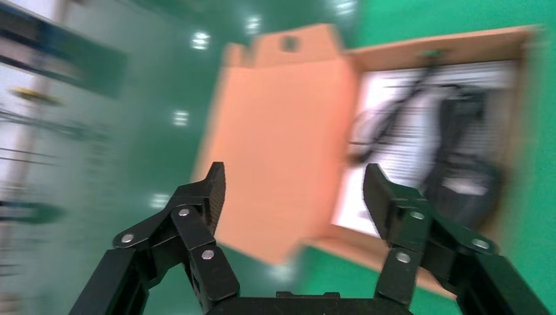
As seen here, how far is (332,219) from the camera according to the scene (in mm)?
392

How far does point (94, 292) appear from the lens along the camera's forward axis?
3.12 inches

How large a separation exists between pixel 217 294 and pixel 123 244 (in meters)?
0.043

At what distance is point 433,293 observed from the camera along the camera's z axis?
0.292m

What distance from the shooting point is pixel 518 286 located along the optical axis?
0.269 feet

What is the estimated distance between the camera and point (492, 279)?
0.277 ft

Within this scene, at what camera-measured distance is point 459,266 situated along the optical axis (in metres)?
0.101

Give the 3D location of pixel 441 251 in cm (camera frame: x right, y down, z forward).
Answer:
(6.0, 3.4, 10.5)

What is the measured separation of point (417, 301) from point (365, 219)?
10.4cm

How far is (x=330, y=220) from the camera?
391 mm

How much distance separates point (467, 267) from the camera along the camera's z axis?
0.096m

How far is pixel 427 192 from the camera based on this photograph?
320mm

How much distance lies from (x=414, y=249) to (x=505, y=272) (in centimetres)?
2.6

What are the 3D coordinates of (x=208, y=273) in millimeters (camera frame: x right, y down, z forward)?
(-21, 33, 84)

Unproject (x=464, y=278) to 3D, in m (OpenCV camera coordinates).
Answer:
(0.064, 0.041, 0.098)
